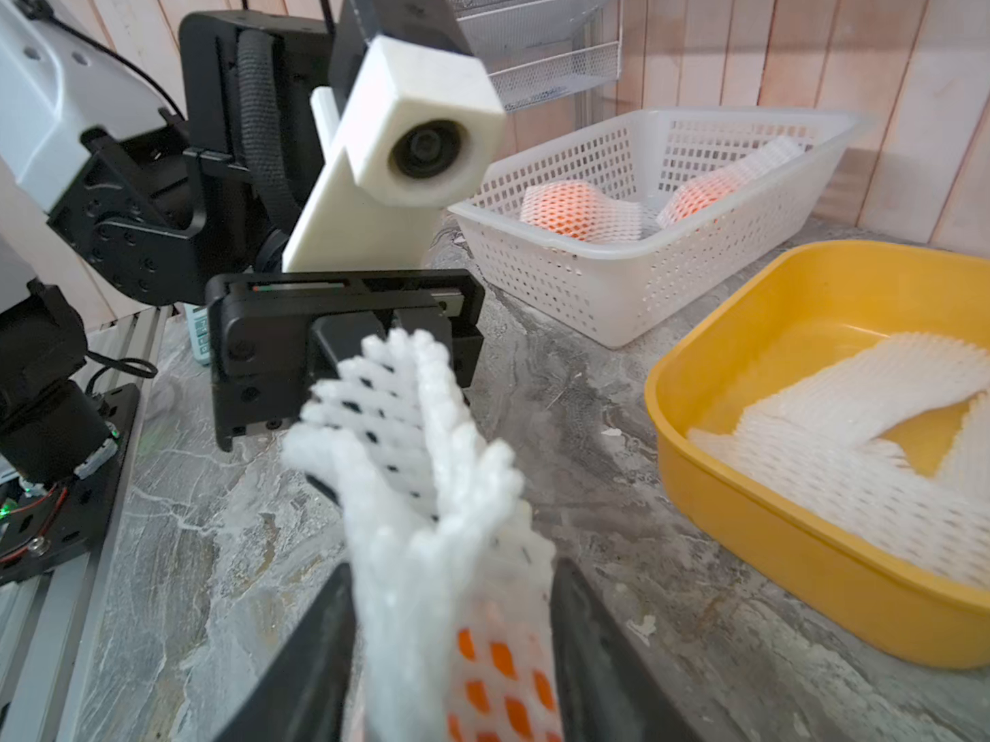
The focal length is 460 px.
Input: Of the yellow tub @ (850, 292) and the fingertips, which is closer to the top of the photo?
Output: the yellow tub @ (850, 292)
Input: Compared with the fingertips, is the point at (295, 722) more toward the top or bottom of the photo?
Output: bottom
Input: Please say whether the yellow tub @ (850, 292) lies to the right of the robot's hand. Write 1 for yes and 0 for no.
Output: 1
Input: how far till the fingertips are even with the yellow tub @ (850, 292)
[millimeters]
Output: ~247 millimeters
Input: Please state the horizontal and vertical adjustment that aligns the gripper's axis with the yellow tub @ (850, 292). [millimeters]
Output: 283 millimeters right, 38 millimeters down
